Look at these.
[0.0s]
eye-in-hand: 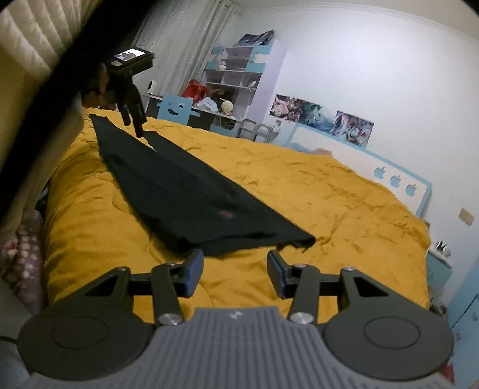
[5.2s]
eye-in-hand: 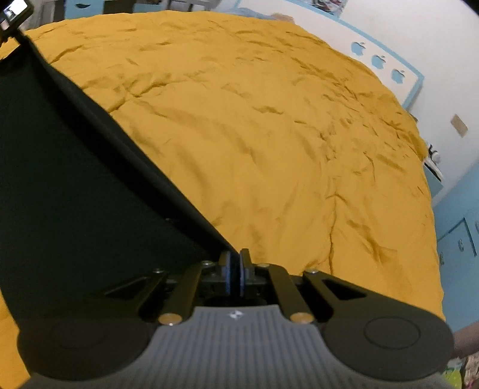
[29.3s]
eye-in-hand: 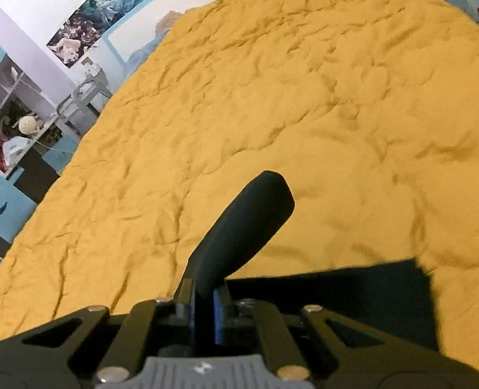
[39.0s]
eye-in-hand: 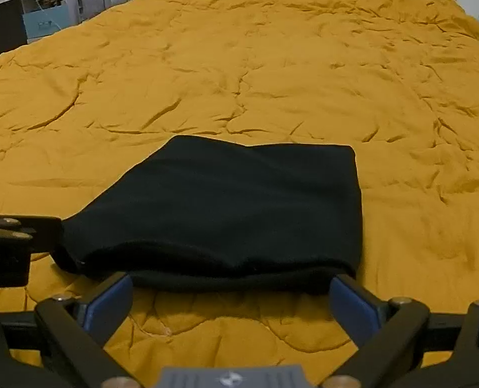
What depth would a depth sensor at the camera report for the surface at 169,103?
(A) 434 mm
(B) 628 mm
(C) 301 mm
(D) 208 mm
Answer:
(B)
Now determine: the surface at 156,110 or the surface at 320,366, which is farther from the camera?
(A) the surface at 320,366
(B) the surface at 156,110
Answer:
(B)
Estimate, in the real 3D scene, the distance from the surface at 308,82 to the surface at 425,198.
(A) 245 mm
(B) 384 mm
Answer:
(B)
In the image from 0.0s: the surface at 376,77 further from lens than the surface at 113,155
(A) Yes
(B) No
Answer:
(A)
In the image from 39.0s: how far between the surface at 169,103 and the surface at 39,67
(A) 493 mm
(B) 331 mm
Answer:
(A)
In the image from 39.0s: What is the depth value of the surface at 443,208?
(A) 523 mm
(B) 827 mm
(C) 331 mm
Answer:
(C)
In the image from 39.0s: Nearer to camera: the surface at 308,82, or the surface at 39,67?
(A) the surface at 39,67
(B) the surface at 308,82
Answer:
(B)
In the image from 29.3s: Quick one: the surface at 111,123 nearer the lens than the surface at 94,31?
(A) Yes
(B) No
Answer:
(A)
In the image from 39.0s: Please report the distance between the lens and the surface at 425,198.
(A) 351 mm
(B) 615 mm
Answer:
(A)
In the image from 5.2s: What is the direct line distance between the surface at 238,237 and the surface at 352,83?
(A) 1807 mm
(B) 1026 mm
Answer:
(B)
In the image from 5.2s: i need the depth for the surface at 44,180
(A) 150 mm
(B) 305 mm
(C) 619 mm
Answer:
(A)
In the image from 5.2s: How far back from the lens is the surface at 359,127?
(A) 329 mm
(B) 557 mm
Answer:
(B)
